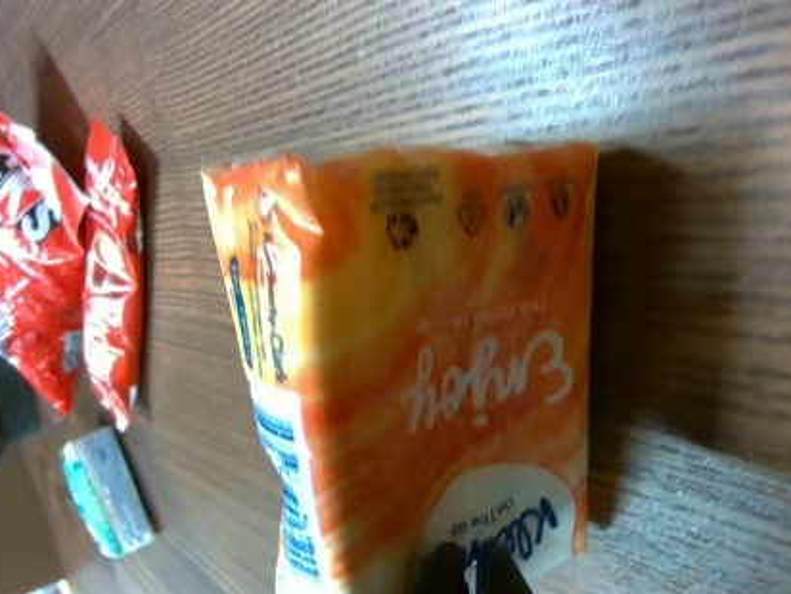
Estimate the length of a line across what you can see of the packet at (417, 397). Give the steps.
Real size ≈ 5.1 cm
Edge pixels: (258, 426), (586, 368)
Apparent size = sqrt((586 - 258)^2 + (426 - 368)^2) = 333 px
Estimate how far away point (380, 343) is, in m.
0.07
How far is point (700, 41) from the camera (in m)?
0.08
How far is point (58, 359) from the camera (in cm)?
31.4
